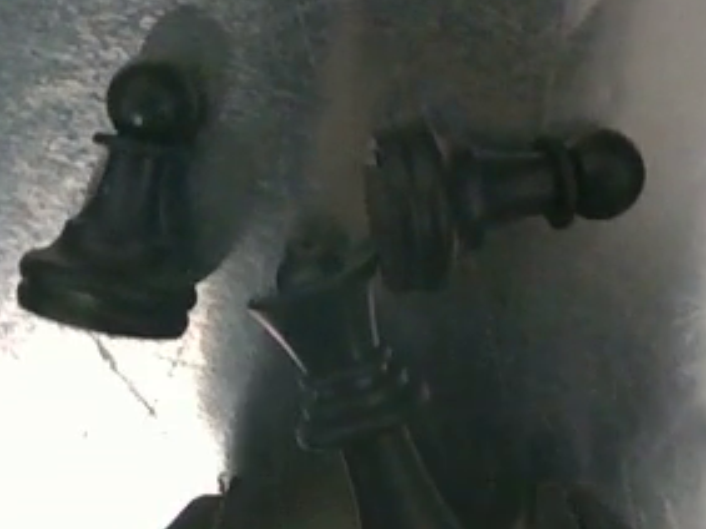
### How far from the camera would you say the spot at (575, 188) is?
Its depth is about 3.5 in.

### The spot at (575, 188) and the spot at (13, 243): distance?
Roughly 2.2 in in a straight line.

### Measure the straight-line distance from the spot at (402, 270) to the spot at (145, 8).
approx 1.4 in

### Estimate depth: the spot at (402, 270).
That's 3.4 in.

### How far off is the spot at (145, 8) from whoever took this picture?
Maybe 3.6 in.

